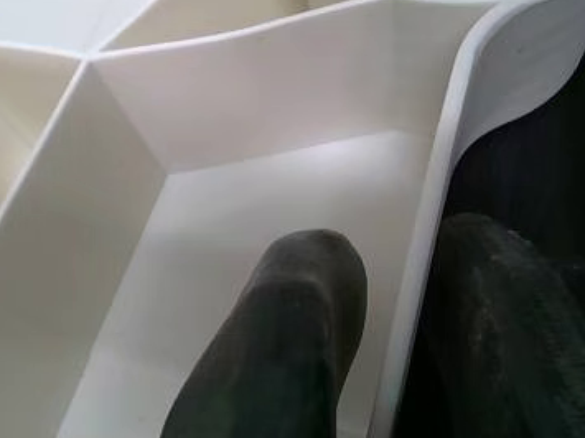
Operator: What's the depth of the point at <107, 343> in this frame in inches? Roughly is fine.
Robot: About 5 inches from the camera.
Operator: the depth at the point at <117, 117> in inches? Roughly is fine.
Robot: Its depth is about 5 inches.
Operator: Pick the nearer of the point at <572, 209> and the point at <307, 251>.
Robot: The nearer one is the point at <307, 251>.
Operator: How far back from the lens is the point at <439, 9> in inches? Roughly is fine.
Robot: The camera is 4 inches from the point at <439, 9>.
